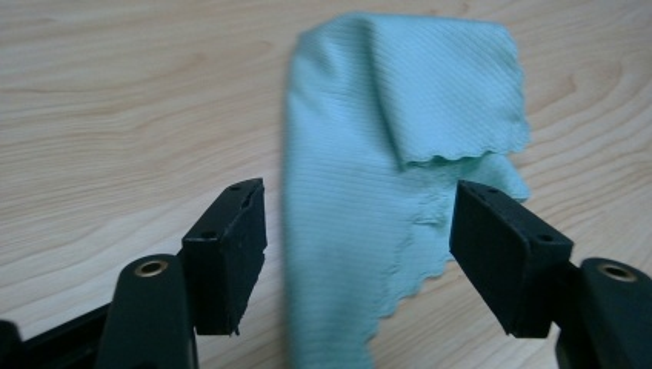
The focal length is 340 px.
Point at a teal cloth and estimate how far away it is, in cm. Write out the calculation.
Position in the image: (406, 116)
Endpoints: (283, 189), (526, 189)
Span in pixels = 526 - 283 = 243 px
Actual span ≈ 12.1 cm
Distance = focal length * actual span / span in pixels = 340 * 12.1 / 243 = 16.9 cm
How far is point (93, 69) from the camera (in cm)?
18.4
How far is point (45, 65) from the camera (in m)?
0.182
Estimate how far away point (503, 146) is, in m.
0.170
